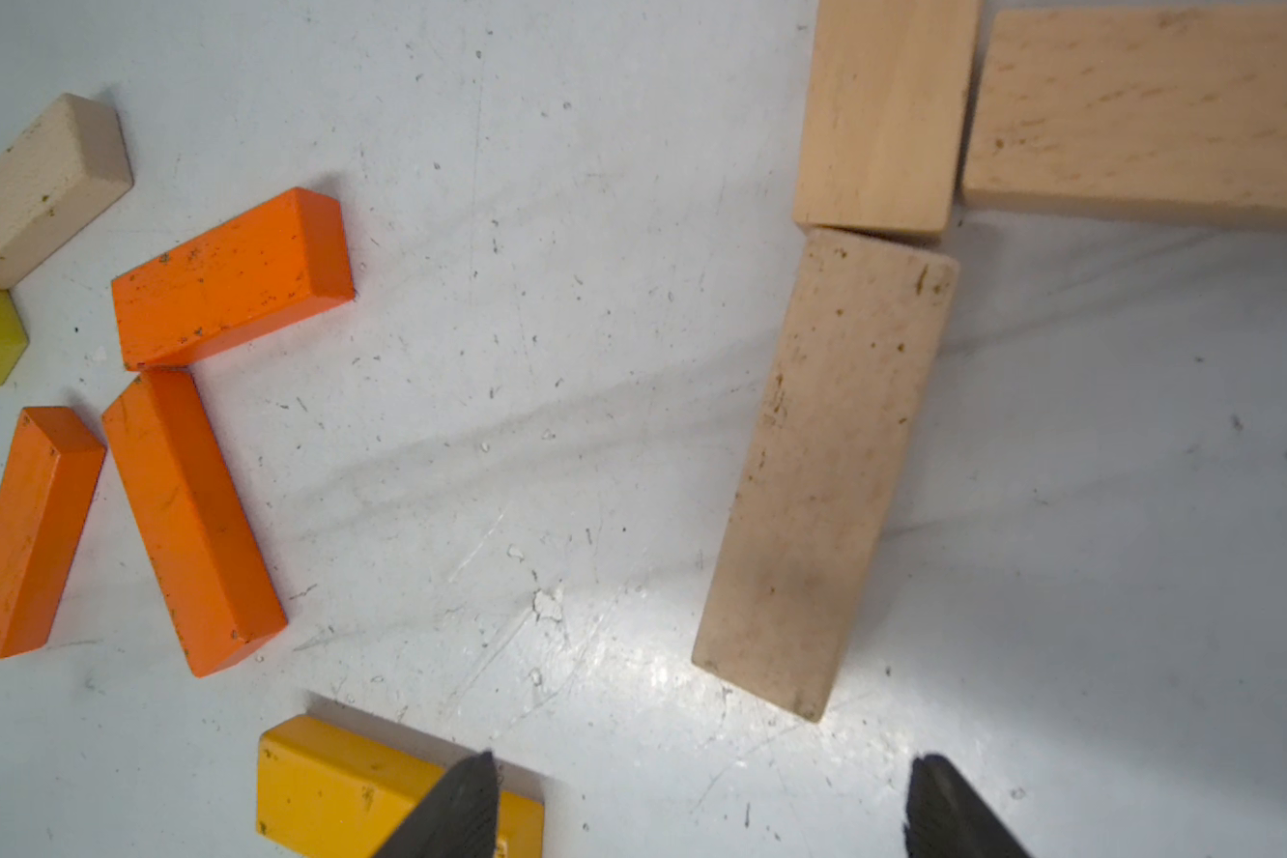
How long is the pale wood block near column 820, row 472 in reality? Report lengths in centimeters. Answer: Maybe 8.9 cm.
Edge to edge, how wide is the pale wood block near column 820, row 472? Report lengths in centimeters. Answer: My estimate is 3.0 cm.
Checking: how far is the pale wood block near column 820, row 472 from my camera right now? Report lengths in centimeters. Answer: 12.7 cm or so.
